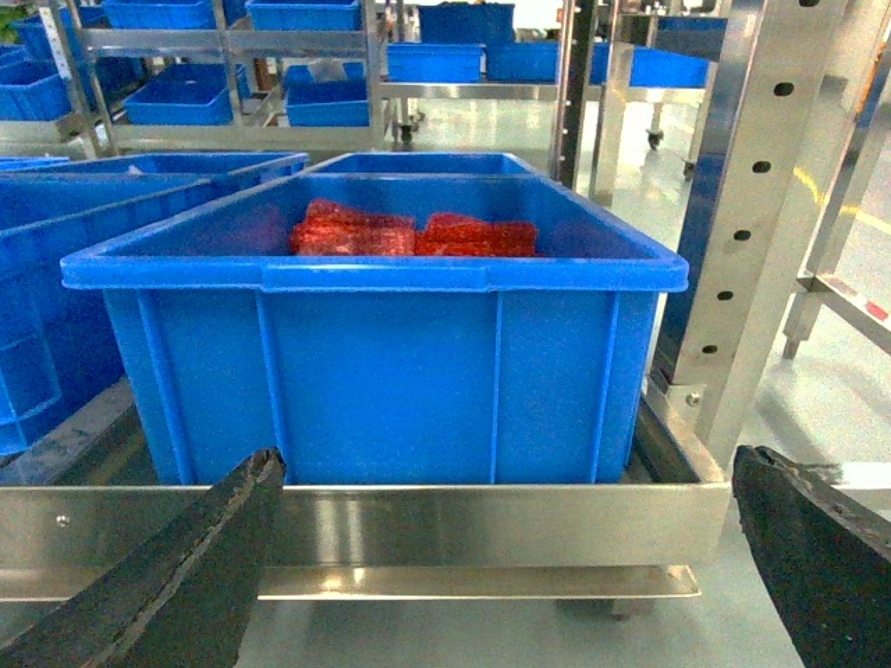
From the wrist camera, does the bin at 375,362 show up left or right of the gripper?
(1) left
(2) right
(1) left
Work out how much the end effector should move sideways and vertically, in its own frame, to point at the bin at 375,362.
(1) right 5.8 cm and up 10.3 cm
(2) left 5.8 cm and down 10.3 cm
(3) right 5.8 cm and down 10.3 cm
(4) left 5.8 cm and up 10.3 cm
(2) left 5.8 cm and down 10.3 cm
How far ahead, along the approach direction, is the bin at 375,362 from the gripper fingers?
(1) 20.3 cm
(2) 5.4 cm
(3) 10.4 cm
(1) 20.3 cm
